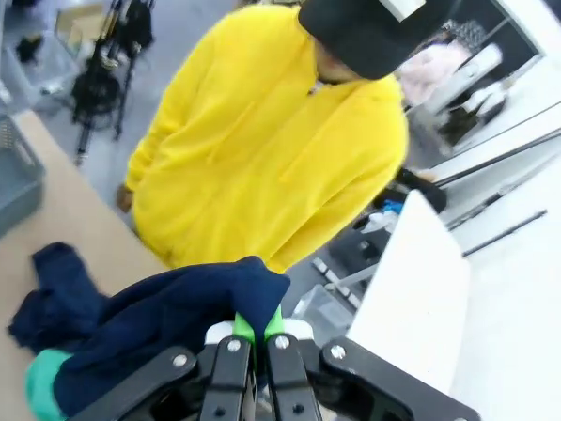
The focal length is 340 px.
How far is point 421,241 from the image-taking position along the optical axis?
5.027 ft

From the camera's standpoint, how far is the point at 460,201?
10.519 ft

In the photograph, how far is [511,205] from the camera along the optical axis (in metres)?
2.600

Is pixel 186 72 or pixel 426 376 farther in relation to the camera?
pixel 426 376

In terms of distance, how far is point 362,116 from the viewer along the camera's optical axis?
0.579m

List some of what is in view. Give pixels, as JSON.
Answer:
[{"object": "navy cloth", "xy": [175, 314]}]

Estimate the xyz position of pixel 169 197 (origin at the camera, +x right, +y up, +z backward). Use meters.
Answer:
(-0.262, 0.031, -0.782)

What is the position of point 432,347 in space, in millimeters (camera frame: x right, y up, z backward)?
(615, -548, -1211)

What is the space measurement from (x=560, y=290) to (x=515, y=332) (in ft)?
1.229

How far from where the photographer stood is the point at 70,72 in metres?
1.745

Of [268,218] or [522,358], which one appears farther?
[522,358]

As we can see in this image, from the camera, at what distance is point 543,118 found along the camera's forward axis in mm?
2931

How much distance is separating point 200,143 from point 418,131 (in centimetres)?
523.1

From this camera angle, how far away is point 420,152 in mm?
4736

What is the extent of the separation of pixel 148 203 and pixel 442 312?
1.267 metres

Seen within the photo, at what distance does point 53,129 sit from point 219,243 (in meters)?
1.590

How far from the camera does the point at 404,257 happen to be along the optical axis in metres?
1.378

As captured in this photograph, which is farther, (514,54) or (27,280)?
(514,54)
